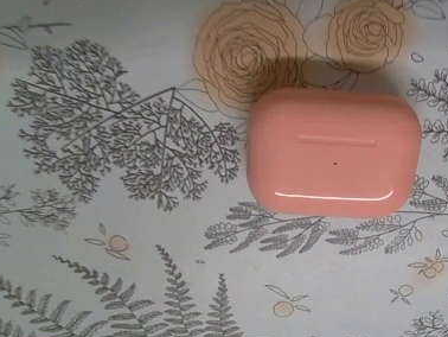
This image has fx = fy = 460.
**Would you say the coral-pink charging case at column 332, row 148 is wider than 9 centimetres?**
no

**From where this photo was taken, how far away is the coral-pink charging case at column 332, row 148 in cm?**
15.3

